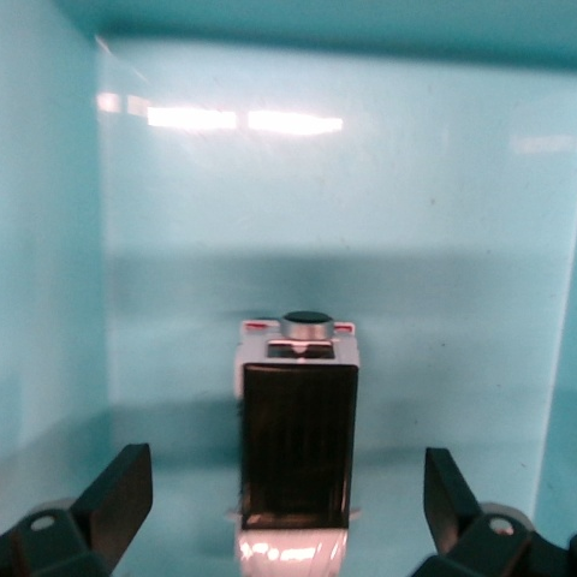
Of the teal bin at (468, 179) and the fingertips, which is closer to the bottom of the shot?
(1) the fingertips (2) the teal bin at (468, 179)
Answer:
(1)
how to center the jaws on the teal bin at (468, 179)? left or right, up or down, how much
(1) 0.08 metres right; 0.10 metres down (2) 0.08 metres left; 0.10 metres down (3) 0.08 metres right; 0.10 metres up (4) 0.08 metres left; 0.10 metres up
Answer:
(3)
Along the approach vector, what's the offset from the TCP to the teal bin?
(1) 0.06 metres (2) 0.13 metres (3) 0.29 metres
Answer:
(1)
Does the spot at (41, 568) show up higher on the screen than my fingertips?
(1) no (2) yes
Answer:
(1)
